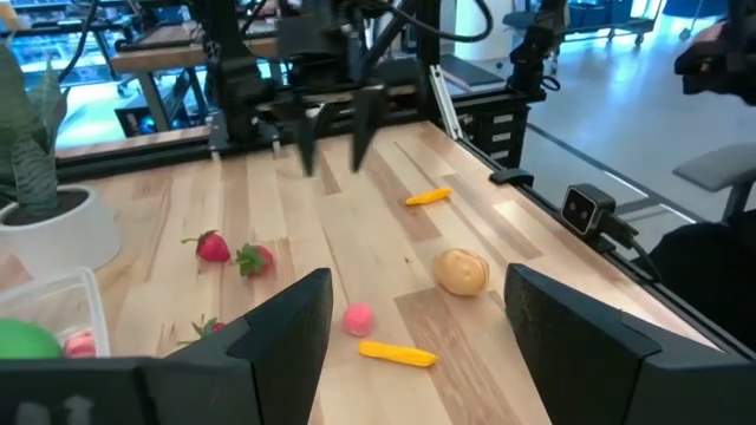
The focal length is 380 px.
[request] side-to-side offset of the pink ball near column 358, row 314 from fingertips
In inches, please.
[reply] Estimate: 1.2 in to the left.
[request] What's the vertical misalignment between the gripper heading and the pink ball near column 358, row 314, seen in the wrist cam? In inches, please.
[reply] That's 5.6 in down, gripper frame.
[request] Along the approach vector, what's the offset from the TCP to the pink ball near column 358, row 314? In inches, please.
[reply] Approximately 7.6 in.
